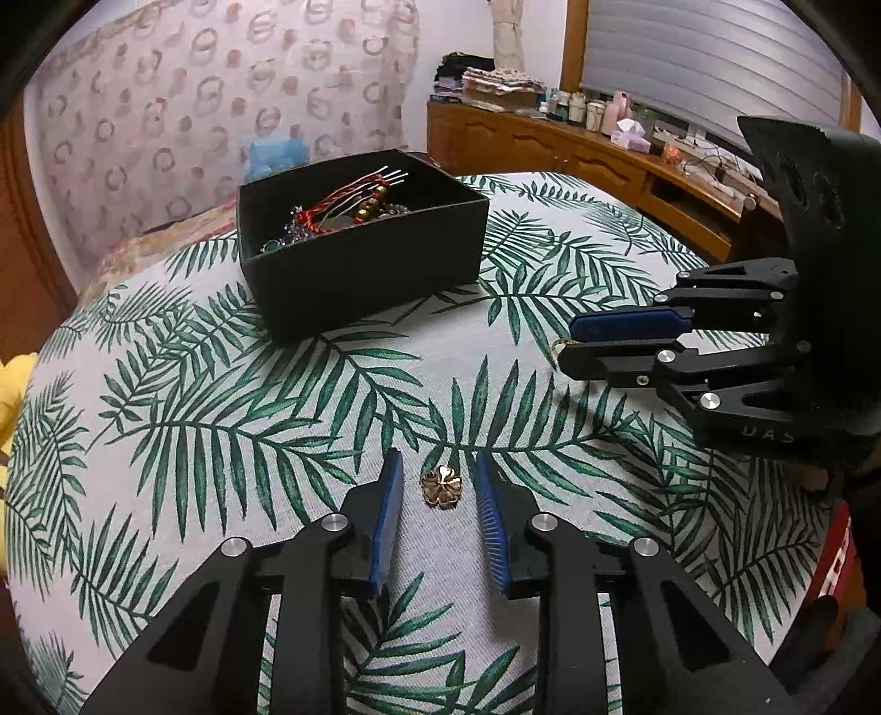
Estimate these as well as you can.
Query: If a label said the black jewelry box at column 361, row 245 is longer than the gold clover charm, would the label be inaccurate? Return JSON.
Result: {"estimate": "no"}
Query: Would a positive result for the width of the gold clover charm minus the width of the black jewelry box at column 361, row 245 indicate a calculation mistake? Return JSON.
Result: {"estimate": "yes"}
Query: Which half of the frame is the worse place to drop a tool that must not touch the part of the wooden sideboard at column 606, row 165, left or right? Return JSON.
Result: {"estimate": "right"}
